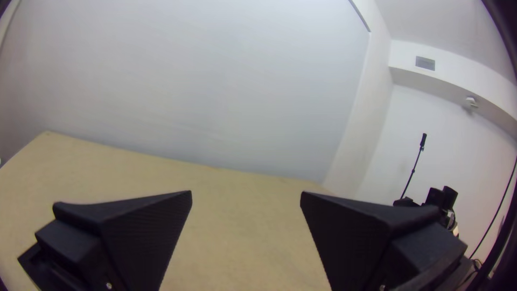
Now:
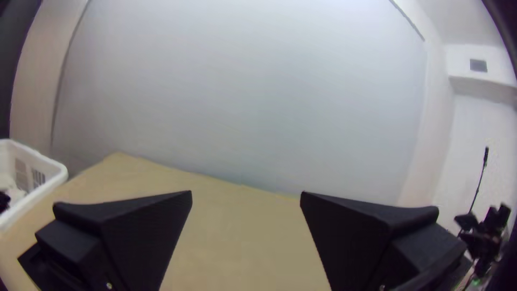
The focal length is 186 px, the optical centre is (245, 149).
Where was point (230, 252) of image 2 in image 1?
hidden
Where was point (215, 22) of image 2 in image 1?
out of view
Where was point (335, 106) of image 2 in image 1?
[262, 78]
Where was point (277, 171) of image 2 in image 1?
[199, 141]
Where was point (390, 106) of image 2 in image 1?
[320, 82]
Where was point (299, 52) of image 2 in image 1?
[229, 23]
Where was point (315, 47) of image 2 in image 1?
[247, 19]
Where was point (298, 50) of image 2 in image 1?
[228, 21]
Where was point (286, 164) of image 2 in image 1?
[209, 134]
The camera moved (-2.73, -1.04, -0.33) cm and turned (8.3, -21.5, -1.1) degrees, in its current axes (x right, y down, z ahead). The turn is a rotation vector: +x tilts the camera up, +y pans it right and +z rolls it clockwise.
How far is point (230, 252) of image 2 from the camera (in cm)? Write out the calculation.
Match in image 1: hidden, so can't triangulate
Estimated depth ≈ 25.6 cm
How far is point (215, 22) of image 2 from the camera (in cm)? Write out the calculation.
Match in image 1: out of view, so can't triangulate
Estimated depth ≈ 48.3 cm
